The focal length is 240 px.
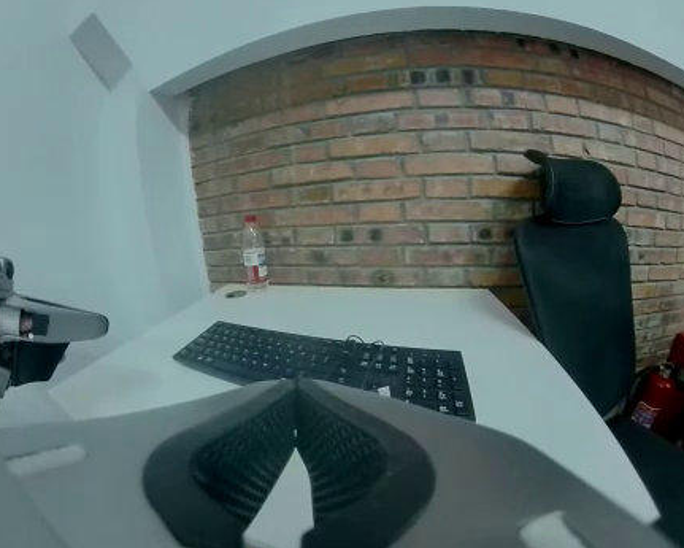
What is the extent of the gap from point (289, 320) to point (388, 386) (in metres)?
0.29

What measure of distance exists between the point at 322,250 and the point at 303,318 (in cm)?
23.2

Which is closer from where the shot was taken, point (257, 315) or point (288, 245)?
point (257, 315)

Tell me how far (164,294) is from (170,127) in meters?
0.54

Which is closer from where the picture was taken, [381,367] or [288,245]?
[381,367]

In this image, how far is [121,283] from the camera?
555mm

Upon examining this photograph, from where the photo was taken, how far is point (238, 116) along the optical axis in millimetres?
601

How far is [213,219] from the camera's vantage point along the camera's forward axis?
70.6 cm

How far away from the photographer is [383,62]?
1.671ft

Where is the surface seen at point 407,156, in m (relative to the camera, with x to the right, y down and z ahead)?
(0.170, -0.293, 0.574)

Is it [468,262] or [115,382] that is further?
[468,262]

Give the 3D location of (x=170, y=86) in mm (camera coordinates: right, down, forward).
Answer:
(-486, -562, 487)

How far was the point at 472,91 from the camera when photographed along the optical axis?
0.50m

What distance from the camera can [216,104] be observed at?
1.957 feet

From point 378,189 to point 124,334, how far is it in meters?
0.87

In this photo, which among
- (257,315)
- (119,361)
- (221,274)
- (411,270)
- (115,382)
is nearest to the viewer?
(115,382)

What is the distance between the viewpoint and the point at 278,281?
0.72 m

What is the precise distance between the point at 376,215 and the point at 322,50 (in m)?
0.49

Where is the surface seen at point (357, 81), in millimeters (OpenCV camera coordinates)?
(58, -499, 534)

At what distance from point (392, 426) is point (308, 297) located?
561 mm

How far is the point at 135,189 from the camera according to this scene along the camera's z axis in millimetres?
505

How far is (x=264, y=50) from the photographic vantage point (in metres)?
0.45

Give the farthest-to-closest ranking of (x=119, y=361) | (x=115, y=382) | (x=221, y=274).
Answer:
(x=221, y=274)
(x=119, y=361)
(x=115, y=382)
